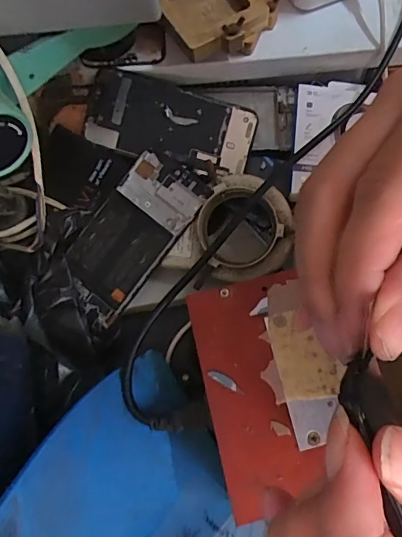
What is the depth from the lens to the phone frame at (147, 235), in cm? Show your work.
Edge pixels: (186, 167), (90, 292)
Actual size across the line of sight ≈ 13.5 cm
Size in pixels = √((186 − 90)² + (292 − 167)²) = 158 px
Focal length ≈ 430 px
Distance from the camera = focal length × actual size ÷ size in pixels = 430 × 13.5 ÷ 158 = 36.7 cm
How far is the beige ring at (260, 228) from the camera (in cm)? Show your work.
Edge pixels: (244, 174), (244, 280)
Actual size across the line of sight ≈ 9.0 cm
Size in pixels = 280 − 174 = 106 px
Distance from the camera = focal length × actual size ÷ size in pixels = 430 × 9.0 ÷ 106 = 36.5 cm
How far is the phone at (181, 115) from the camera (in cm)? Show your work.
Edge pixels: (87, 104), (254, 137)
Actual size across the line of sight ≈ 15.4 cm
Size in pixels = √((254 − 87)² + (137 − 104)²) = 170 px
Distance from the camera = focal length × actual size ÷ size in pixels = 430 × 15.4 ÷ 170 = 39.0 cm
